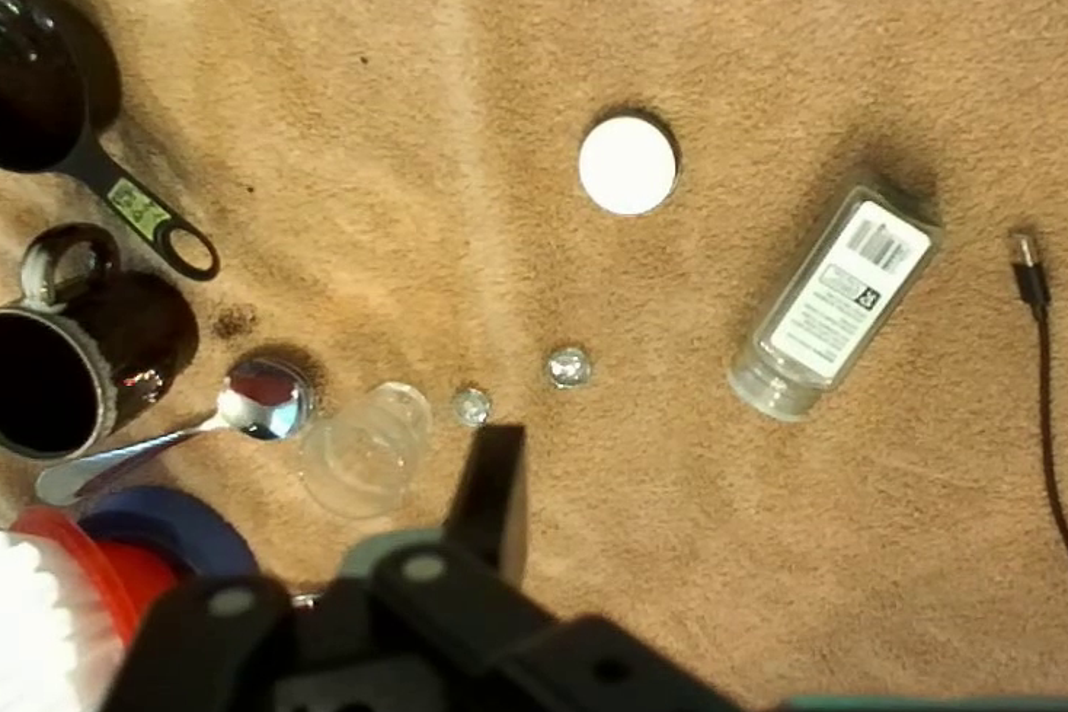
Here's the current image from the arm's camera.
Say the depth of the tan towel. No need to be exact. 47 cm
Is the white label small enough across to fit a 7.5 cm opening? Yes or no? Yes
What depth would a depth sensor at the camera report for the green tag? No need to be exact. 49 cm
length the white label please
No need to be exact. 7 cm
